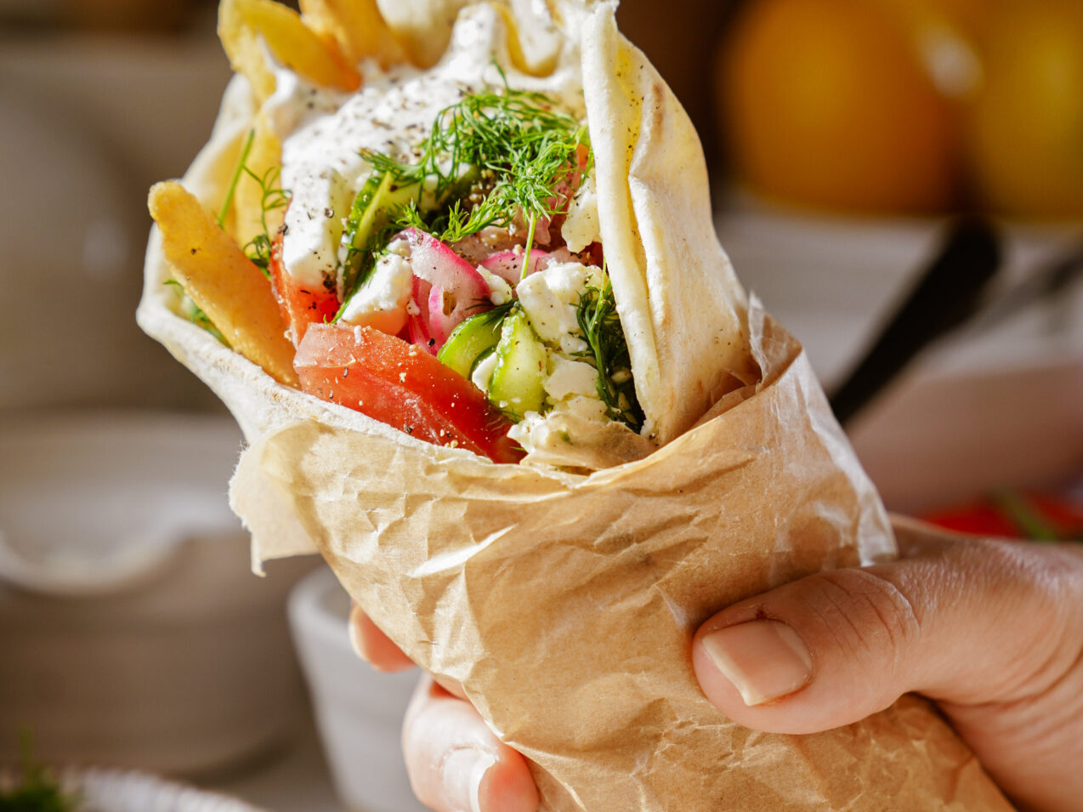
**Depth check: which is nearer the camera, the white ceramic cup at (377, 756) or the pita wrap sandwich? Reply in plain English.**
The pita wrap sandwich, I think.

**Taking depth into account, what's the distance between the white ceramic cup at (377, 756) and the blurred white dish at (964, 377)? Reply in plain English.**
Best guess: 21.3 cm.

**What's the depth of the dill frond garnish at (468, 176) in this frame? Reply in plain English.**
Somewhere near 43.8 cm.

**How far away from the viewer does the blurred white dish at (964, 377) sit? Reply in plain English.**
Somewhere near 66.6 cm.

